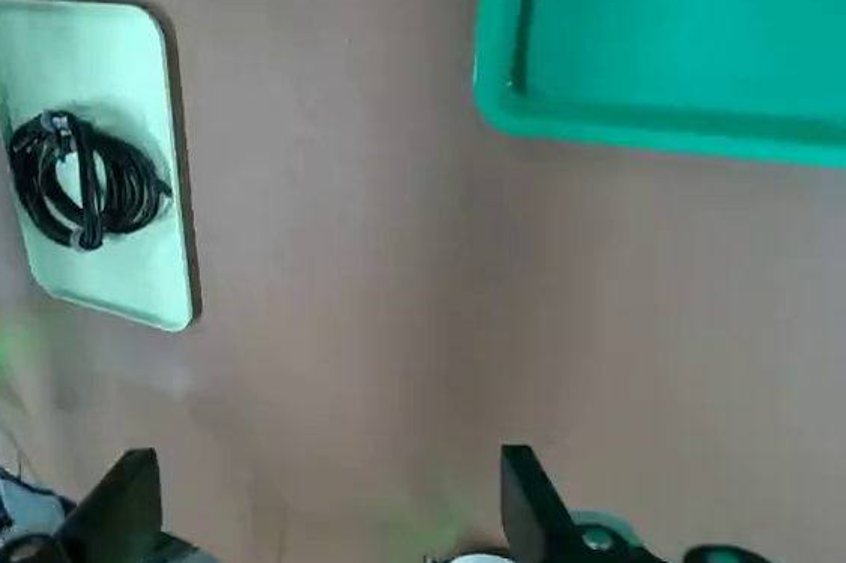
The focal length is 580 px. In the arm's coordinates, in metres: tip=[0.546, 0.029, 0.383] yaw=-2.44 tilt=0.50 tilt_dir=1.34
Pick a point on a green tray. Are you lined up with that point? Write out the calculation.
Green tray: pixel (667, 17)
Where the gripper would land: (543, 144)
Offset right in the image ≈ 0.075 m
Offset up in the image ≈ 0.096 m
Image right, in the arm's axes = (cos(yaw), sin(yaw)) = (cos(-2.44), sin(-2.44)) = (-0.764, -0.645)
Image up, in the arm's axes = (-sin(yaw), cos(yaw)) = (0.645, -0.764)
Move = offset right × image right + offset up × image up = 0.075 × (-0.764, -0.645) + 0.096 × (0.645, -0.764) = (0.005, -0.122) m
Goal = tip + move = (0.546, 0.029) + (0.005, -0.122) = (0.551, -0.093) m
Distance to move = √(0.005² + (-0.122)²) = 0.122 m
Lined up (within 0.02 m)? 0.122 ≥ 0.02, so no
